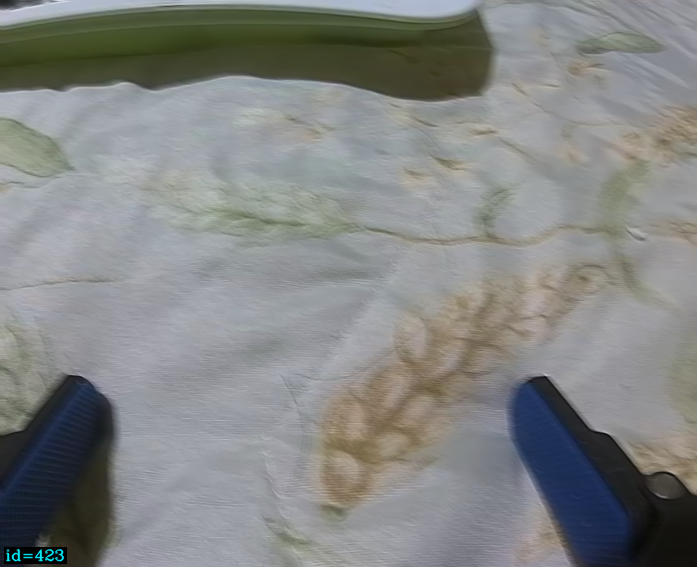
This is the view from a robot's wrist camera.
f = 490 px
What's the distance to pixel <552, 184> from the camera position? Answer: Approximately 144 millimetres.
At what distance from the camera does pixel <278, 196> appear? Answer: Approximately 138 millimetres.
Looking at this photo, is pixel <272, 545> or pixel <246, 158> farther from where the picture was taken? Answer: Pixel <246, 158>.
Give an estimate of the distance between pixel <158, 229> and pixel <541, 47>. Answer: Approximately 176 millimetres.
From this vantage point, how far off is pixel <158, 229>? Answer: Approximately 129 millimetres.
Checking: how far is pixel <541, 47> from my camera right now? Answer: Approximately 187 millimetres.
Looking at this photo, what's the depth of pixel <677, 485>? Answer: Approximately 64 millimetres.
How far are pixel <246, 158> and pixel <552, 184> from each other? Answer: Approximately 97 millimetres.
